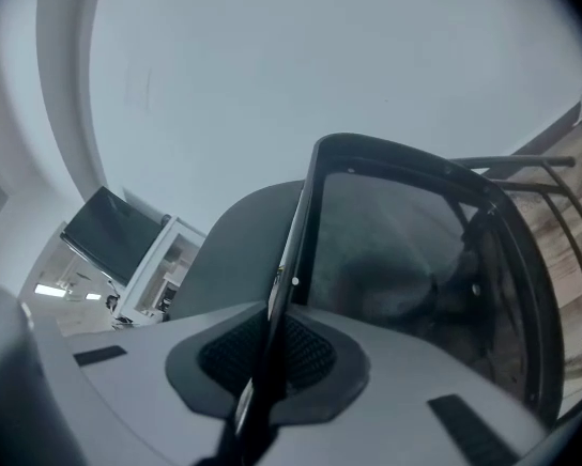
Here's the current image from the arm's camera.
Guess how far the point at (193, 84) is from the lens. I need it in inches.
10.9
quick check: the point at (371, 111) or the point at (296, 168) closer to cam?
point at (371, 111)
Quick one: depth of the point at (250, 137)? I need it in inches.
15.5
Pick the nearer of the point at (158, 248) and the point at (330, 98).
point at (330, 98)
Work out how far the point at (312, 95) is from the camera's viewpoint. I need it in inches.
11.4
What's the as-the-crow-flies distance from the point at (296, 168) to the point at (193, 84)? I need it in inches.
14.6
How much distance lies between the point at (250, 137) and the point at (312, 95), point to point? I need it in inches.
7.7
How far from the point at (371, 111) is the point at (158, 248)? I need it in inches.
39.3
